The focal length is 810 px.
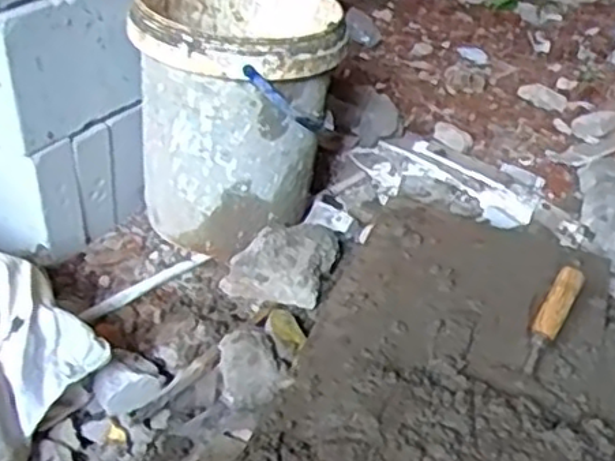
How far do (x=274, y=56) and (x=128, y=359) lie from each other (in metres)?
0.43

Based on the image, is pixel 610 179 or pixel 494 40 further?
pixel 494 40

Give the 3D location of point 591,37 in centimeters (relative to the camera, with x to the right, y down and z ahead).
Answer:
(86.5, -58.9, 240.6)

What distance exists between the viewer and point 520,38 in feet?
7.74

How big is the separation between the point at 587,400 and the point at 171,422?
519 mm

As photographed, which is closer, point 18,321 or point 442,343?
point 18,321

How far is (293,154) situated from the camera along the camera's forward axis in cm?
120.3

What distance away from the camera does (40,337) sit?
0.96 meters

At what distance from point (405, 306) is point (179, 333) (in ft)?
1.03

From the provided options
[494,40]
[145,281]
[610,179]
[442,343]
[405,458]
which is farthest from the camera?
[494,40]

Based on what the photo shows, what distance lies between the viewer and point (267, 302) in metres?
1.19

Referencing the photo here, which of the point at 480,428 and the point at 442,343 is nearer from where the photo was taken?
the point at 480,428

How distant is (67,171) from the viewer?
121.6 centimetres

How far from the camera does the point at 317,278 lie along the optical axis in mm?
1194

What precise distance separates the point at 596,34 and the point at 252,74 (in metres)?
1.70

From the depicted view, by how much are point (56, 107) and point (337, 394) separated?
0.56 m

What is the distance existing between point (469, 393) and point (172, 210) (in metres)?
0.53

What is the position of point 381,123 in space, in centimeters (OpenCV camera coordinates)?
(15.1, -22.0, 165.8)

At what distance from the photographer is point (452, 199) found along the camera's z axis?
1.48 meters

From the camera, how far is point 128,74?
1247 mm

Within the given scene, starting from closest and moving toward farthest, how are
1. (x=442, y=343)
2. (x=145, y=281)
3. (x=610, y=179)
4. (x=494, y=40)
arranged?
(x=442, y=343)
(x=145, y=281)
(x=610, y=179)
(x=494, y=40)

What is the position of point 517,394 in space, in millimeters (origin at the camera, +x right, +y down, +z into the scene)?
(259, 203, 1002)

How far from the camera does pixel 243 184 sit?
119.0 cm
